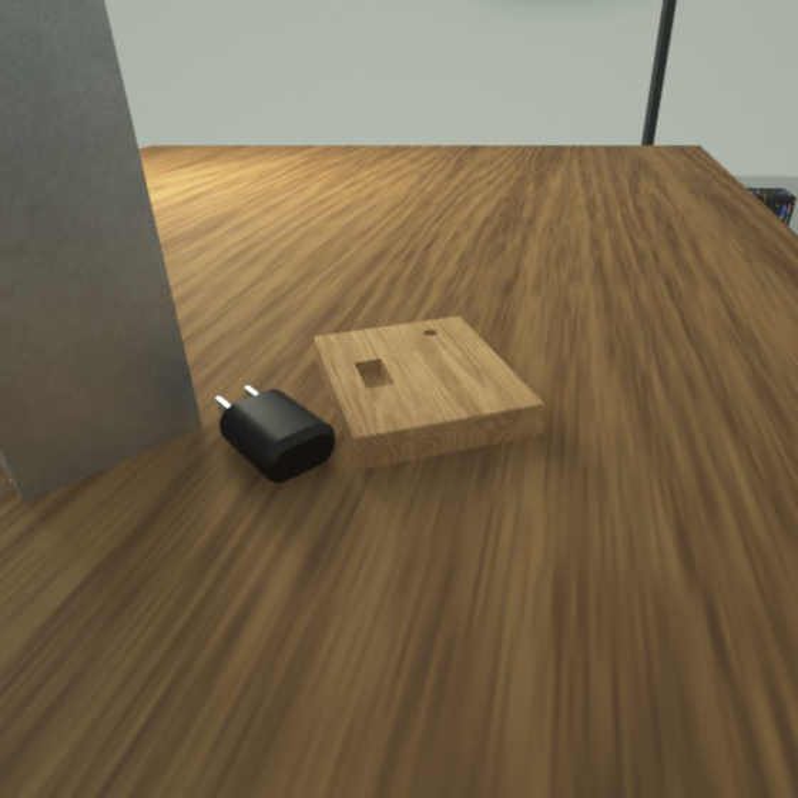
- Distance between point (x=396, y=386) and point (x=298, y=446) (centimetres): 5cm
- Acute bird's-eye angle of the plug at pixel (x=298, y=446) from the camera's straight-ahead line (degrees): 38°
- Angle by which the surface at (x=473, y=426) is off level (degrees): 90°
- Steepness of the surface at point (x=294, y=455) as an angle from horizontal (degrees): 89°
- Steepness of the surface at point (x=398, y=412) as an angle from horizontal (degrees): 0°
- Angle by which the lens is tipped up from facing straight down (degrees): 60°
